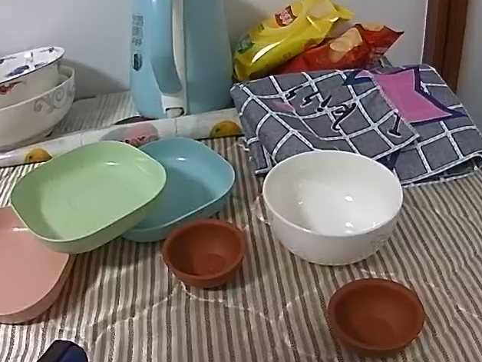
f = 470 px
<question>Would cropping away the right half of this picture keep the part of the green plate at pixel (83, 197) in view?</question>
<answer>yes</answer>
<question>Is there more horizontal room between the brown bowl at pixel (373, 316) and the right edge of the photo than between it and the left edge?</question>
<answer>no</answer>
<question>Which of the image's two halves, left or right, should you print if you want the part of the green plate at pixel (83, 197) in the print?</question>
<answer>left</answer>
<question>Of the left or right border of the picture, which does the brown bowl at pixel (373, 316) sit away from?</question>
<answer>left</answer>
